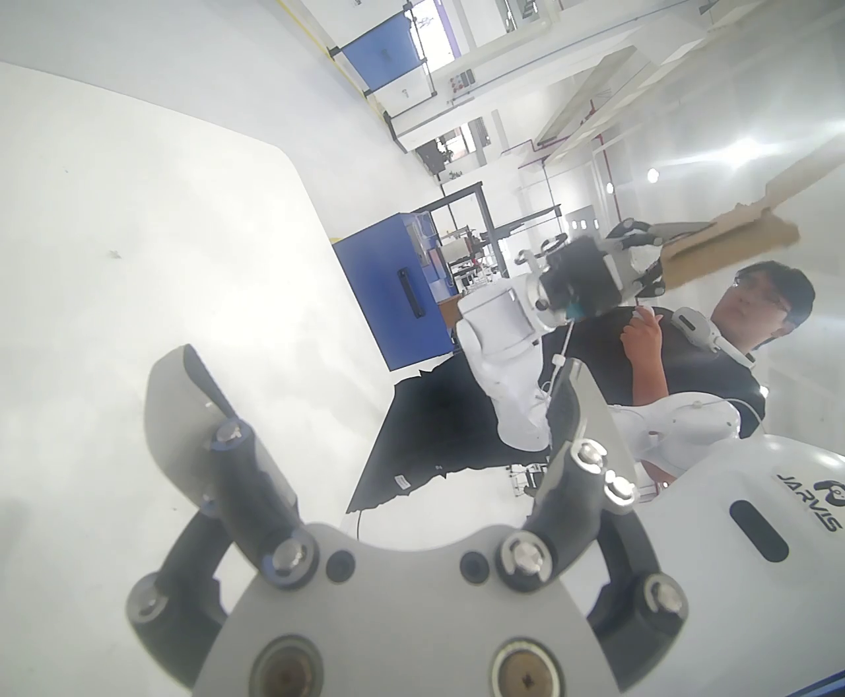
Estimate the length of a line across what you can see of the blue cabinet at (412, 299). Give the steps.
Actual size ≈ 40.1 cm
Endpoints: (377, 222), (438, 356)
Apparent size = √((438 − 377)² + (356 − 222)²) = 147 px
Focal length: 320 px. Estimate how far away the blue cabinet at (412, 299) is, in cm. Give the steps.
Distance from the camera = focal length × actual size / apparent size = 320 × 40.1 / 147 = 87.3 cm
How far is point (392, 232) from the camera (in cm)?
81.4
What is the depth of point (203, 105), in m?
1.45
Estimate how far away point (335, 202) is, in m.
2.65
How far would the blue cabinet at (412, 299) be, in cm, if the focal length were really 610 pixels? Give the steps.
Distance from the camera = focal length × actual size / apparent size = 610 × 40.1 / 147 = 166.4 cm
